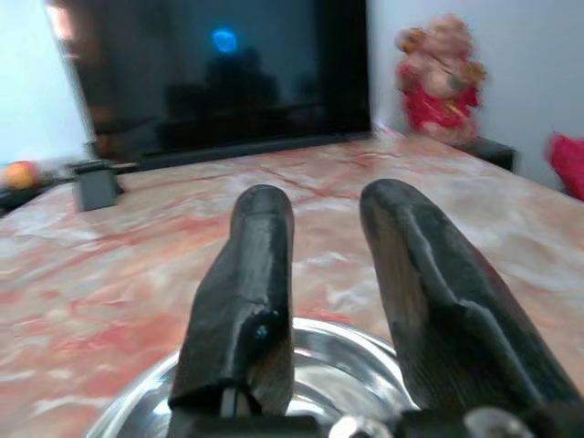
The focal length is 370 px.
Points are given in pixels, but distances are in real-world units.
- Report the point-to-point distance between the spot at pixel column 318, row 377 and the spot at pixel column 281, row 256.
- My estimate is 18.1 cm.
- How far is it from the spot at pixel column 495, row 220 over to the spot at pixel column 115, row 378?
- Around 42.9 cm.
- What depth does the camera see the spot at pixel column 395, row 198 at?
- The depth is 8.6 cm.
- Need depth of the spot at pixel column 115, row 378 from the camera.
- That's 27.4 cm.
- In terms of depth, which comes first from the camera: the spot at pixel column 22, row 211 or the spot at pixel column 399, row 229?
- Pretty sure it's the spot at pixel column 399, row 229.
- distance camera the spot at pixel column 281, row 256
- Its depth is about 7.0 cm.
